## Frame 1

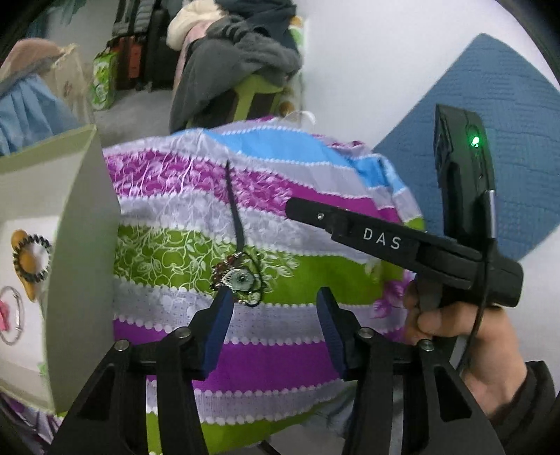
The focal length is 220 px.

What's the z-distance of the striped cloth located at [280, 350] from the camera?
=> 7.1 inches
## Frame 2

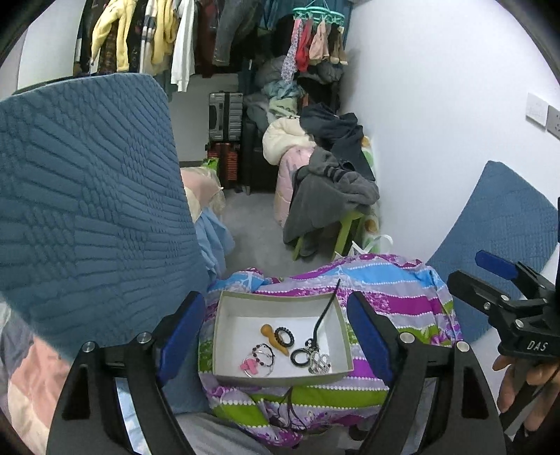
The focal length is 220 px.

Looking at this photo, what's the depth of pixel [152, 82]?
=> 8.4 inches
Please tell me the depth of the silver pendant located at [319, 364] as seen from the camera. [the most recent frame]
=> 15.9 inches
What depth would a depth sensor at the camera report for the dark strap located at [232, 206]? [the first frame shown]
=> 9.7 inches
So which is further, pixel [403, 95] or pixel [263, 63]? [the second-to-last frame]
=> Pixel [263, 63]
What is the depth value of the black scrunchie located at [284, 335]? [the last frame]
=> 18.1 inches
